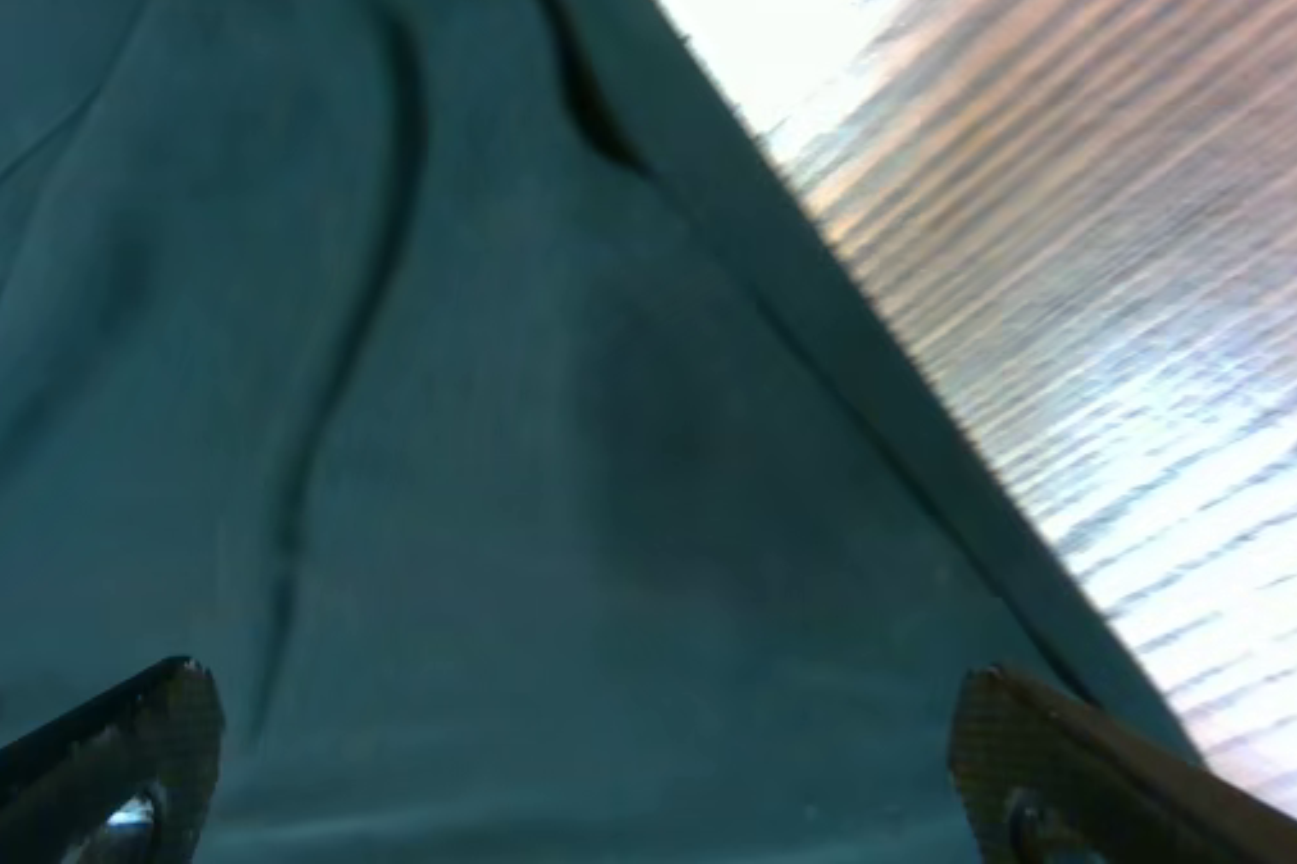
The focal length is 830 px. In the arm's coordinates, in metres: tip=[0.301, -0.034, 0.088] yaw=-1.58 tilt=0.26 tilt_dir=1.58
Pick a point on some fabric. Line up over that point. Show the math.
Fabric: at (344, 373)
Going straight down, the gripper lands at: (702, 380)
Error right in the picture ≈ -0.089 m
Error up in the picture ≈ -0.009 m
Picture right, in the arm's axes = (cos(yaw), sin(yaw)) = (cos(-1.58), sin(-1.58)) = (-0.009, -1.000)
Picture up, in the arm's axes = (-sin(yaw), cos(yaw)) = (1.000, -0.009)
Move = error right * picture right + error up * picture up = -0.089 * (-0.009, -1.000) + (-0.009) * (1.000, -0.009) = (-0.008, 0.089) m
Goal = tip + move = (0.301, -0.034) + (-0.008, 0.089) = (0.293, 0.055) m
Length of the move = sqrt((-0.008)^2 + 0.089^2) = 0.089 m
Lined up before the move (within 0.02 m)? 0.089 >= 0.02, so no
